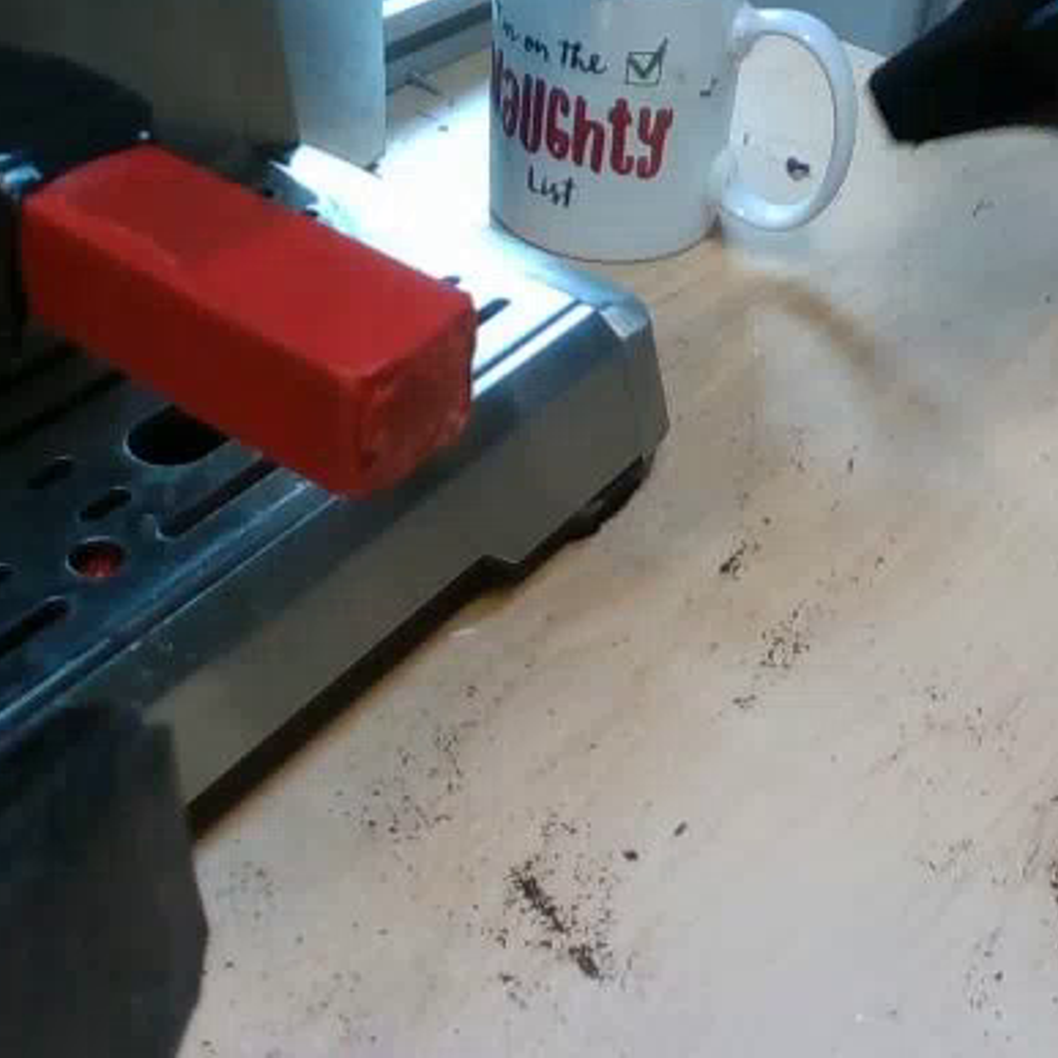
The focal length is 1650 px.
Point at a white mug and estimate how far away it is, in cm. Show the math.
Pixel: (627, 20)
Edges: (493, 76), (851, 76)
Size in the image = 851 - 493 = 358 px
Actual size: about 11.4 cm
Depth = focal length * actual size / size in the image = 1650 * 11.4 / 358 = 52.5 cm
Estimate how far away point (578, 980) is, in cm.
32.9
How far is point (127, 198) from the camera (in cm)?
17.7
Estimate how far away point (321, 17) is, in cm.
52.8
